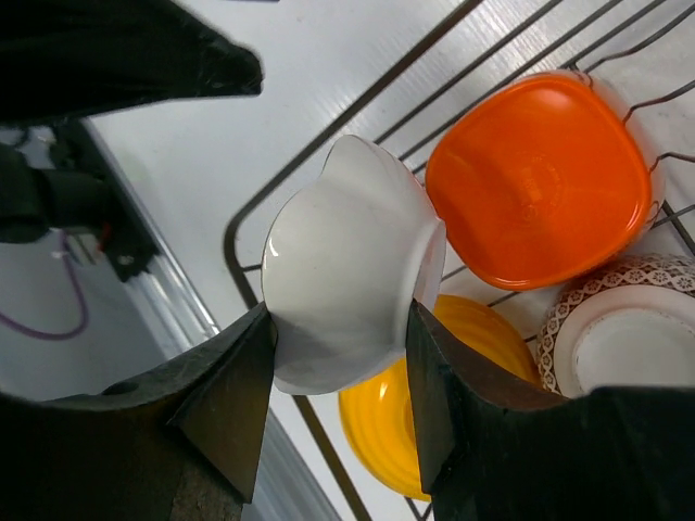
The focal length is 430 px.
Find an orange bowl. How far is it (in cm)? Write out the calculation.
Location: (539, 181)
Edges: (496, 94), (590, 268)
Span in the image = √((590 − 496)² + (268 − 94)²) = 198 px
True span ≈ 8.3 cm
Depth = focal length × true span / span in the image = 430 × 8.3 / 198 = 18.0 cm
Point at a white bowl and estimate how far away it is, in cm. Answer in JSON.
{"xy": [355, 244], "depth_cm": 12.9}
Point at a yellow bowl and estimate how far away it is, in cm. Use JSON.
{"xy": [375, 407], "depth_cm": 23.6}
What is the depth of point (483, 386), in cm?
7.6
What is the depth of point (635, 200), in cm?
16.5
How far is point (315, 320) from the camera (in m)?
0.129
